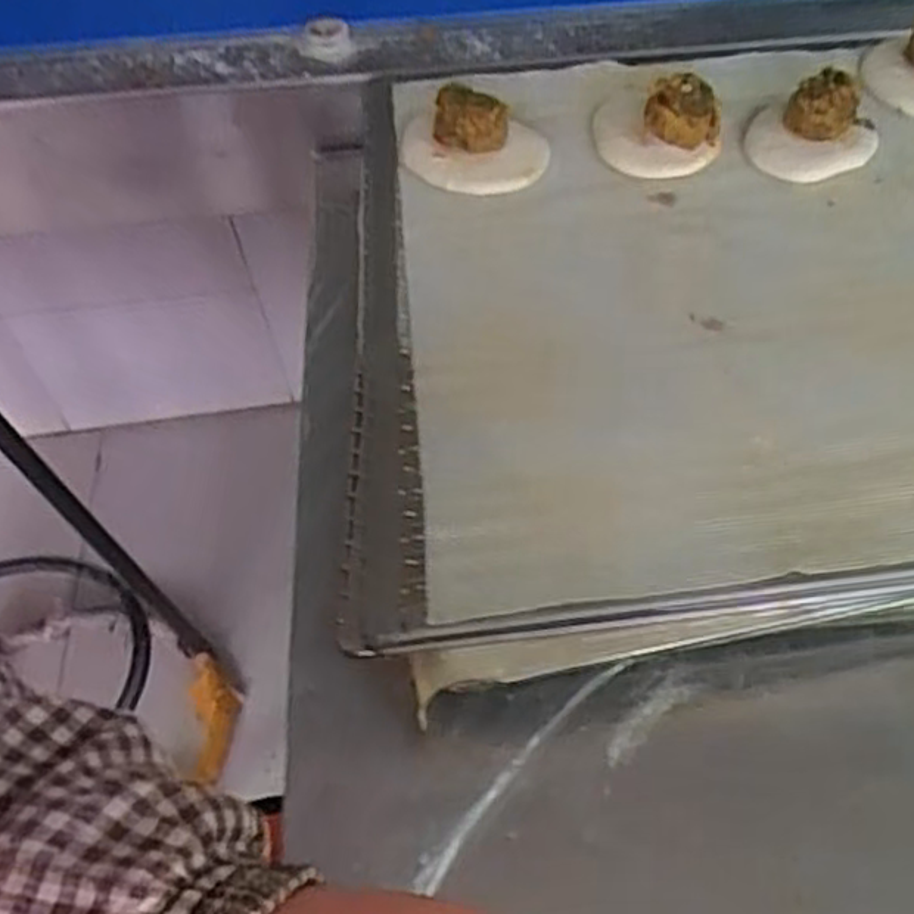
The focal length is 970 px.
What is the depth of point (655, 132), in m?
0.551
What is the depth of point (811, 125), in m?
0.555
